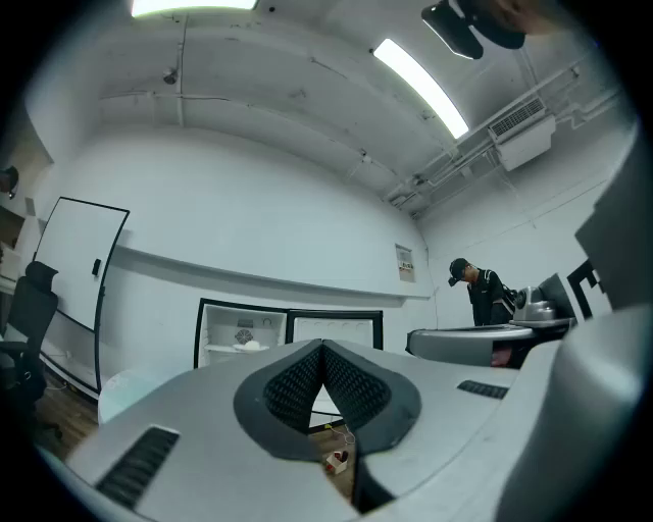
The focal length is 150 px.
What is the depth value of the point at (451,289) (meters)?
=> I'd estimate 1.91 metres.
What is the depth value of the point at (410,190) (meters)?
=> I'd estimate 2.04 metres.
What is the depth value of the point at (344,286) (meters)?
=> I'd estimate 1.43 metres.
